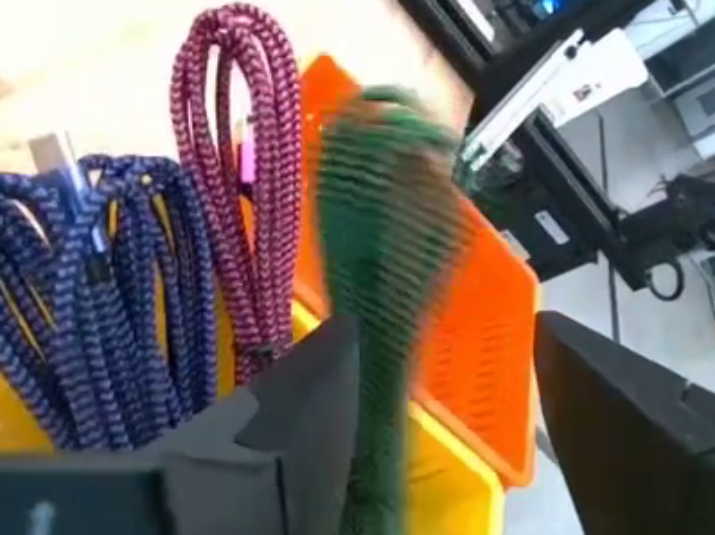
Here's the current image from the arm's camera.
Operator: 90 mm forward along the gripper axis — would that still leave it short of the orange bin at pixel <475, 370>? Yes or no?
Robot: yes
Operator: Which way, up or down in its own camera frame, should the end effector shift to point directly at the orange bin at pixel <475, 370>?
Robot: down
Operator: Work out how far left or right the orange bin at pixel <475, 370> is from the claw. No need to be exact.
Robot: right: 24 mm
